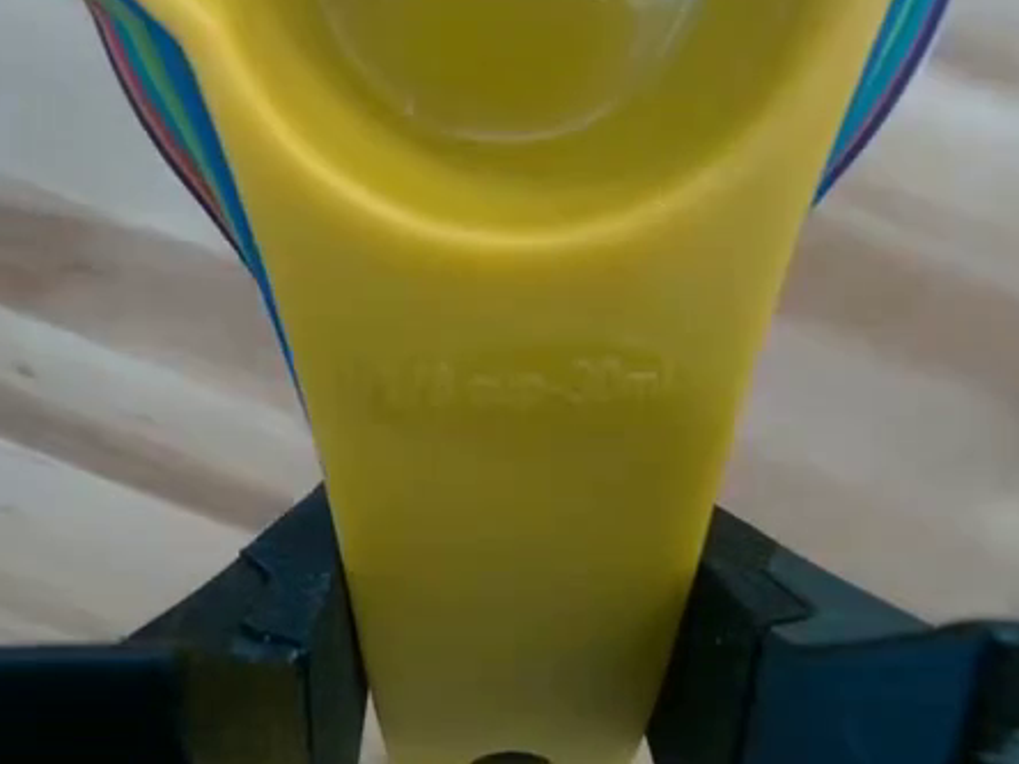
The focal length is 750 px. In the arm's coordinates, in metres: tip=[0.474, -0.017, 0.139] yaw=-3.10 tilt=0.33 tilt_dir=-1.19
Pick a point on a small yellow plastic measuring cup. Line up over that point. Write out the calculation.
Small yellow plastic measuring cup: pixel (529, 120)
Where the gripper would land: (488, 488)
Gap right in the image ≈ 0.004 m
Gap up in the image ≈ 0.042 m
Image right, in the arm's axes = (cos(yaw), sin(yaw)) = (cos(-3.10), sin(-3.10)) = (-0.999, -0.042)
Image up, in the arm's axes = (-sin(yaw), cos(yaw)) = (0.042, -0.999)
Move = gap right × image right + gap up × image up = 0.004 × (-0.999, -0.042) + 0.042 × (0.042, -0.999) = (-0.002, -0.042) m
Target = tip + move = (0.474, -0.017) + (-0.002, -0.042) = (0.472, -0.059) m
Distance to move = √((-0.002)² + (-0.042)²) = 0.042 m
Lined up to begin with (within 0.02 m)? 0.042 ≥ 0.02, so no
